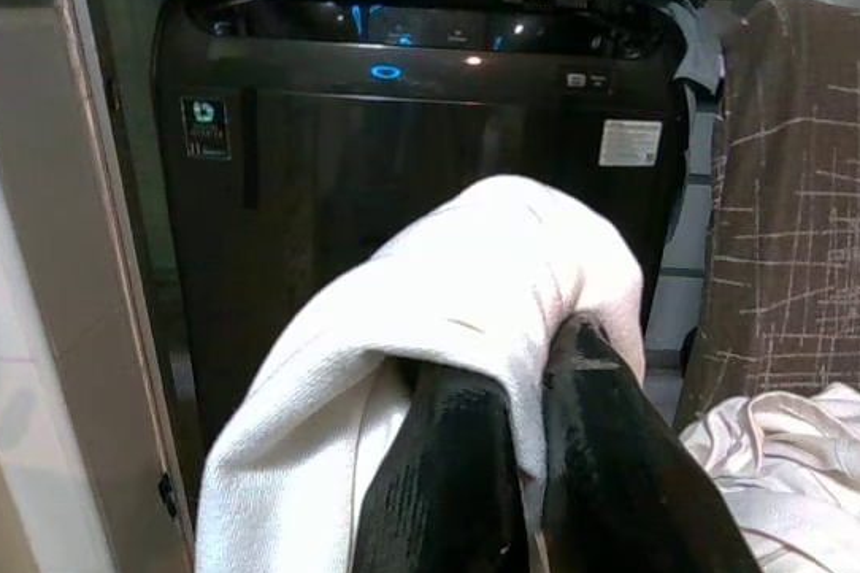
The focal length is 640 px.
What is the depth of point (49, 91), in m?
0.547
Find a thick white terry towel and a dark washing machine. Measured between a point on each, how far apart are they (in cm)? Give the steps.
Thick white terry towel: at (472, 289), depth ~ 8.2 cm
Dark washing machine: at (335, 97), depth ~ 62.4 cm
Gap across the image ~ 23.6 cm
Depth gap = 62.4 - 8.2 = 54.2 cm
Straight-line distance = sqrt(gap across the image**2 + depth gap**2) = sqrt(23.6**2 + 54.2**2) = 59.1 cm
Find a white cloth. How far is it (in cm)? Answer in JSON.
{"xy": [843, 486], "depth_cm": 32.8}
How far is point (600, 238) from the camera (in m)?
0.110
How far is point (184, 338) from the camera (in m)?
0.769
